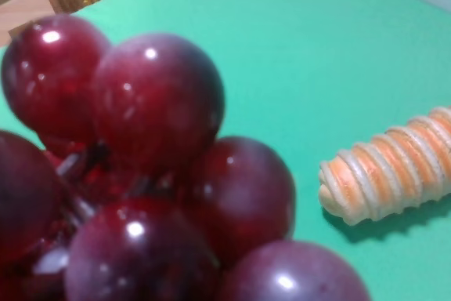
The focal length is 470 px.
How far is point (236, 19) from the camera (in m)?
0.54
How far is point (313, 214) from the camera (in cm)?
35.5
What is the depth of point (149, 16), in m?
0.59
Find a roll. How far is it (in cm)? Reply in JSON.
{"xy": [392, 176], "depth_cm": 31.8}
